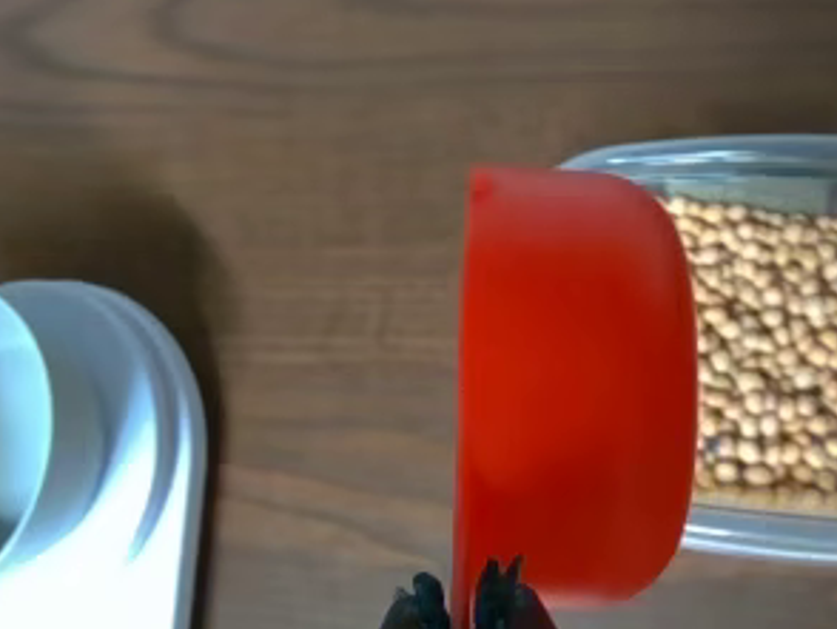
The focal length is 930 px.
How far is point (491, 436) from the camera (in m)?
0.106
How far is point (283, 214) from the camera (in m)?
0.402
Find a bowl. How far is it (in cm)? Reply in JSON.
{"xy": [835, 177], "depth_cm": 27.2}
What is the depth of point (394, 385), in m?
0.371
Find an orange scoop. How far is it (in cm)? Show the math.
Location: (576, 294)
Edge pixels: (572, 602), (583, 175)
Size in the image = sqrt((583 - 572)**2 + (602 - 175)**2) = 427 px
Actual size ~ 5.5 cm
Depth = focal length * actual size / size in the image = 930 * 5.5 / 427 = 12.0 cm
